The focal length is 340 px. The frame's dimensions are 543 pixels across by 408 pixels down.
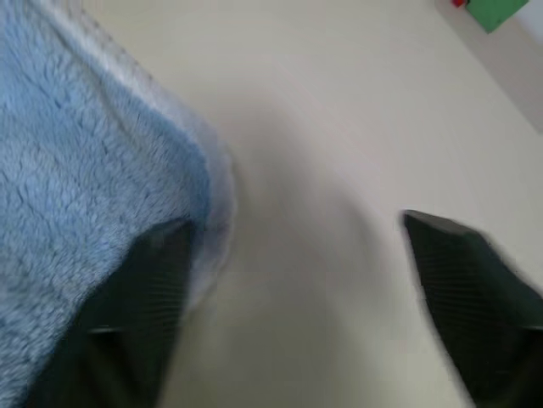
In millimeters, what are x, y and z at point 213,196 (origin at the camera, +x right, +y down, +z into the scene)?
(-17, -2, 110)

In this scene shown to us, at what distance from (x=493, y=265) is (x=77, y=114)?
0.361 ft

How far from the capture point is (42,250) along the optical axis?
3.15 inches

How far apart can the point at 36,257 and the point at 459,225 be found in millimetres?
102

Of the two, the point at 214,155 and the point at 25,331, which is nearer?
the point at 25,331

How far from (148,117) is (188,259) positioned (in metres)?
0.048

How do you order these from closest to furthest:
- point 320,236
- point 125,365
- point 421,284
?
point 125,365 → point 421,284 → point 320,236

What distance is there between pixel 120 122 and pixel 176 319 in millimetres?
61

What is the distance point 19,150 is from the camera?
8.8 cm

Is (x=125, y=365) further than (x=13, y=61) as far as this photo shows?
No

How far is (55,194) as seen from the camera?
3.43 inches

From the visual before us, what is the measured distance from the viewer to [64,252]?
0.079 metres

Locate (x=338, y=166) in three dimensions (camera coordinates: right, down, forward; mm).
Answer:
(34, -18, 158)

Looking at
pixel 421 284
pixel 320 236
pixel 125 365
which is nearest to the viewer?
pixel 125 365

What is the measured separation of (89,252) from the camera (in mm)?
81

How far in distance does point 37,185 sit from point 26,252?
0.058ft

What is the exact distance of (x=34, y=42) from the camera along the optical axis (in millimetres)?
93

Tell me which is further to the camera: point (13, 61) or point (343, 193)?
point (343, 193)

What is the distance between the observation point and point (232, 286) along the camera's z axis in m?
0.106

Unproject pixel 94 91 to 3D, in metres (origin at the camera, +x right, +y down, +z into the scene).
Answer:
(-0.050, -0.033, 0.097)

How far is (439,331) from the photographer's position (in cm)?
7.9

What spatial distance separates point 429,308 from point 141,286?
0.070 metres

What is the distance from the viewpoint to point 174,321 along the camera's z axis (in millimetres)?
75
